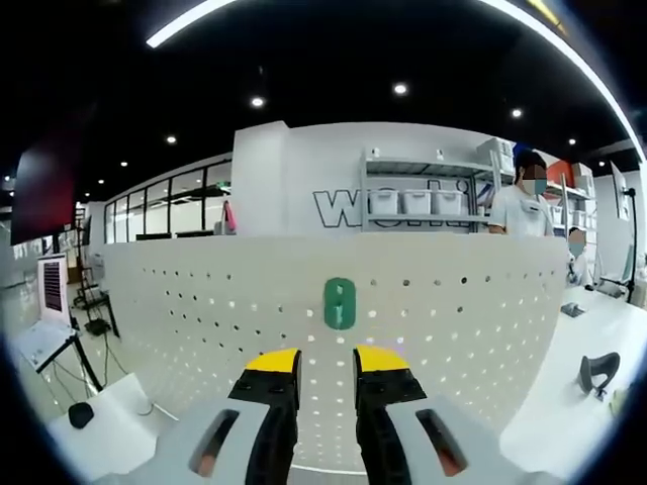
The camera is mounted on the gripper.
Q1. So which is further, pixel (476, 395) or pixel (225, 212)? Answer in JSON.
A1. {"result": "pixel (225, 212)"}

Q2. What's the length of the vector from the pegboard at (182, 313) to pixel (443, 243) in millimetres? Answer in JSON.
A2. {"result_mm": 278}

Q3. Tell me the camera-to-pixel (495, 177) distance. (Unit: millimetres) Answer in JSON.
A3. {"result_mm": 1670}

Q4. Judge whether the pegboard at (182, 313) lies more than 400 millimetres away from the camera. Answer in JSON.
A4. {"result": false}

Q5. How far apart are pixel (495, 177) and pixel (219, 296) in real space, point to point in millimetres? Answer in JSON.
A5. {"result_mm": 2565}

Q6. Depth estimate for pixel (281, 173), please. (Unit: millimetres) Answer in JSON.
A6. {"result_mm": 2437}

